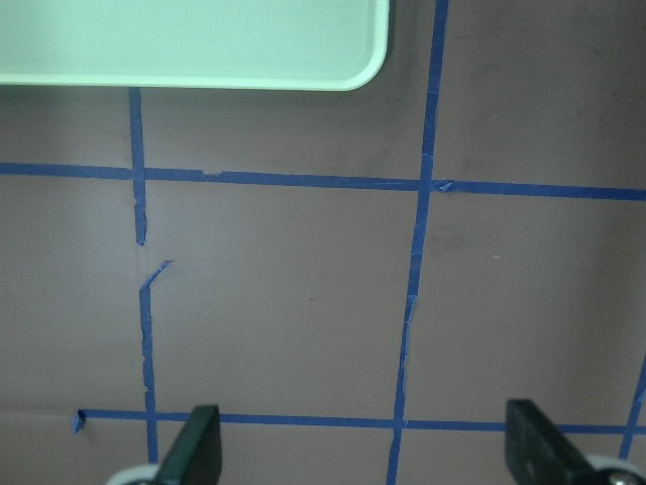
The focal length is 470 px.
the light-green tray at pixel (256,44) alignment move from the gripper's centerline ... 0.068 m left, then 0.192 m up.
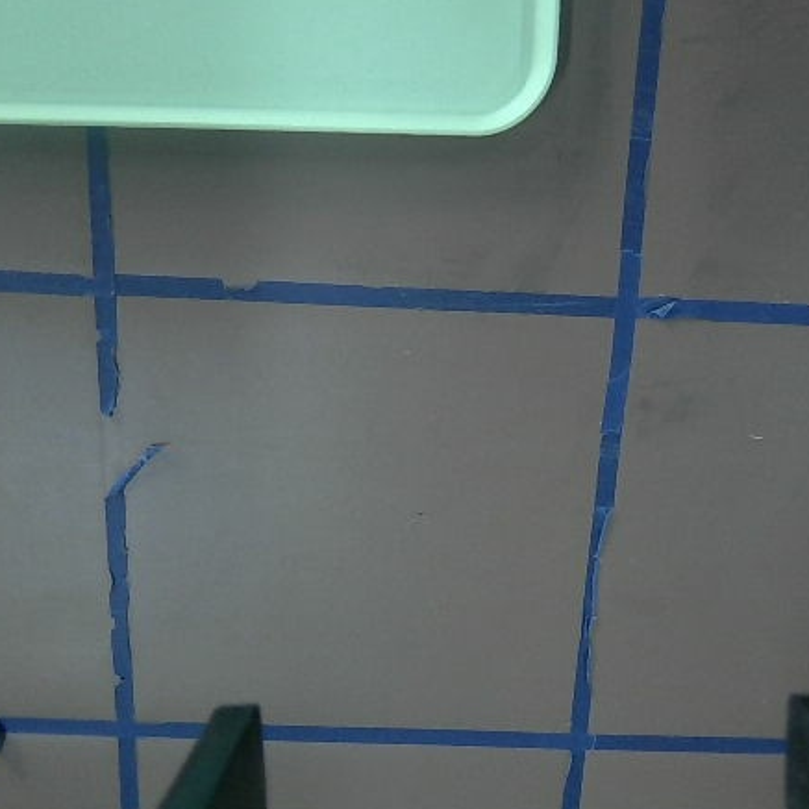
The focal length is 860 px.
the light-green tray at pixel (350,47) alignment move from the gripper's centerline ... 0.060 m left, then 0.193 m up.
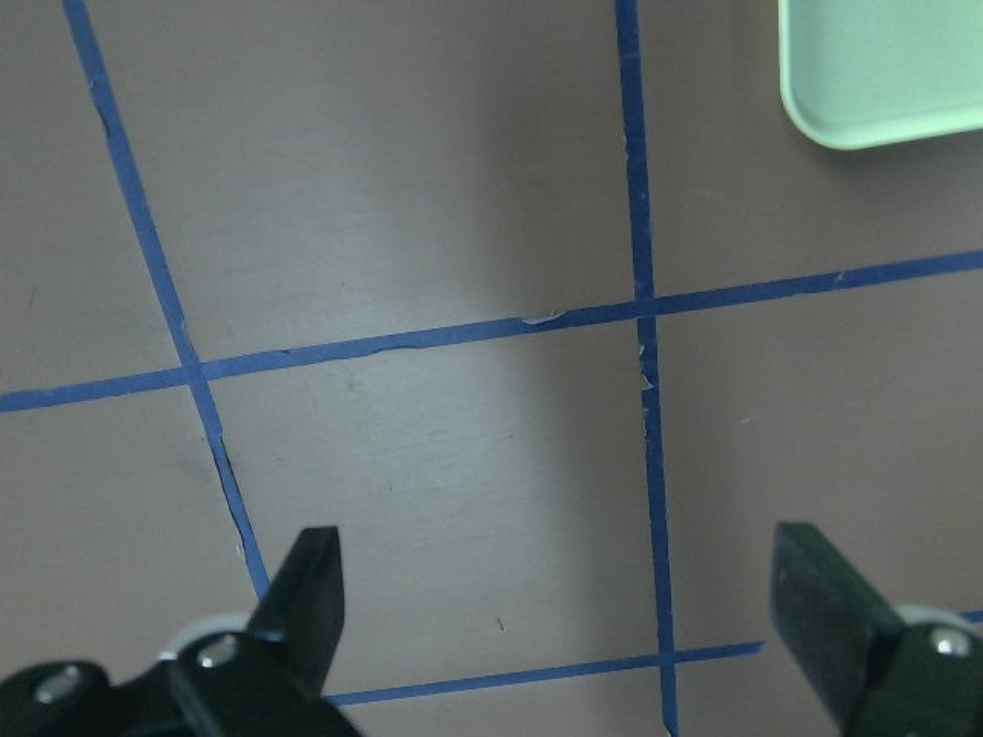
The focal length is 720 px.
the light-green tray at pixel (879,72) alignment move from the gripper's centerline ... 0.158 m right, then 0.136 m up.
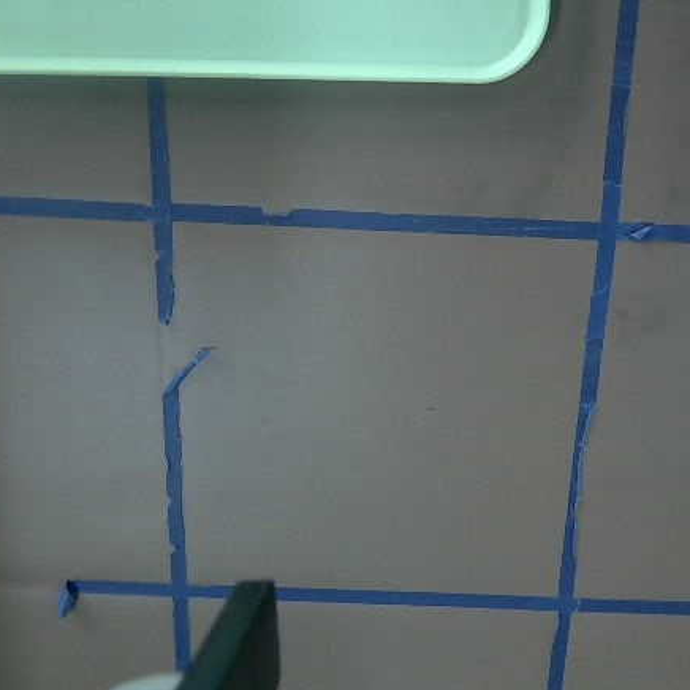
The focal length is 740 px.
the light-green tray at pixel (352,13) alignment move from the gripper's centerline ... 0.059 m left, then 0.195 m up.
